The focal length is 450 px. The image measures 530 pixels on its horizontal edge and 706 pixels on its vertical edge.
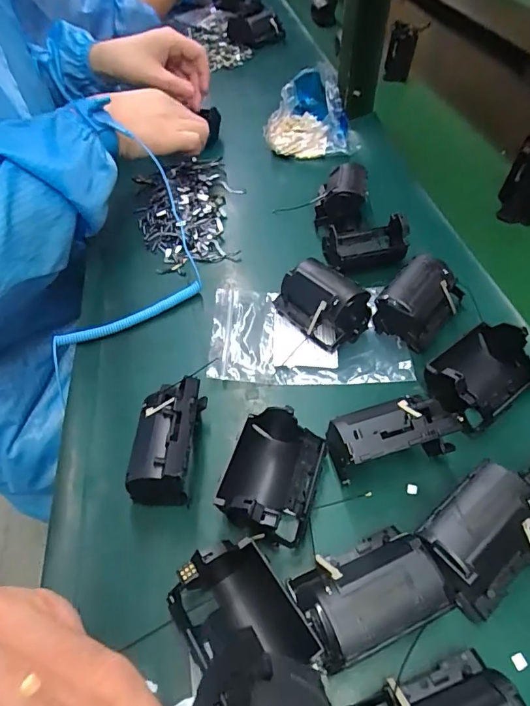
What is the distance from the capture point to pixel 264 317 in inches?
15.22

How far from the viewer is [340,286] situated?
0.35 metres

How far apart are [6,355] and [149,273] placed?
20.1 cm

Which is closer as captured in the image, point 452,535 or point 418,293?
point 452,535

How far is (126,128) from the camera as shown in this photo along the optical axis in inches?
17.21

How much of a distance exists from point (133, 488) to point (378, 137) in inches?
21.15

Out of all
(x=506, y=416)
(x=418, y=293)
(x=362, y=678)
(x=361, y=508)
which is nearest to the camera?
(x=362, y=678)

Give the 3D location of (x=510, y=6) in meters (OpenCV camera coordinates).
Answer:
(0.727, -1.027, 1.344)

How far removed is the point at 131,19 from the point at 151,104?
0.51 meters

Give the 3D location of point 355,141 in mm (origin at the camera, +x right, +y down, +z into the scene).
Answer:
(113, -265, 567)

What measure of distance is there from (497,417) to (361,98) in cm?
46.2

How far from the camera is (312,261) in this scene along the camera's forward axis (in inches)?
14.61

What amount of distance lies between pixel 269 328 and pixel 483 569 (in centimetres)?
22.6

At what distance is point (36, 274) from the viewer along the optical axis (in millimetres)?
403

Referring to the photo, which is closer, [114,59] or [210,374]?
[210,374]

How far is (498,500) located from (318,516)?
0.10m

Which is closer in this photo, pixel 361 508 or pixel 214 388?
pixel 361 508

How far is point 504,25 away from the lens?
136.1 centimetres

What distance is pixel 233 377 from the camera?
0.34 metres

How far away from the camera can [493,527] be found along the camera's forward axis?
22.9 centimetres

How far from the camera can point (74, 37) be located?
0.55 metres

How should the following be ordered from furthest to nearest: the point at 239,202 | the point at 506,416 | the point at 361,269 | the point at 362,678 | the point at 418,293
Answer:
the point at 239,202
the point at 361,269
the point at 418,293
the point at 506,416
the point at 362,678

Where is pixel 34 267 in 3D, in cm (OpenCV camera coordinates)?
(-20.2, -7.5, 39.7)
